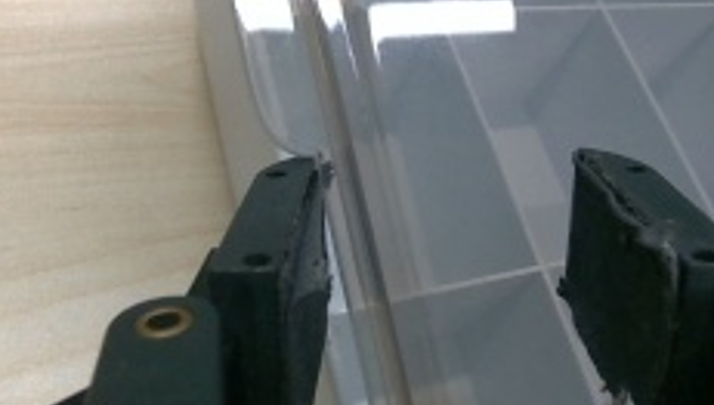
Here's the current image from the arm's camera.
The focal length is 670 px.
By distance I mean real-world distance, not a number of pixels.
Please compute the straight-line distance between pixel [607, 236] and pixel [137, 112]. 16.8cm
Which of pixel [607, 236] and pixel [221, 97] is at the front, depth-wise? pixel [607, 236]
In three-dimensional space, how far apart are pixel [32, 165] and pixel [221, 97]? 5.7cm
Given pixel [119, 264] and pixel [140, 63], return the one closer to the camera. pixel [119, 264]
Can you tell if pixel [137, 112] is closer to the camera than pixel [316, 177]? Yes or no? no
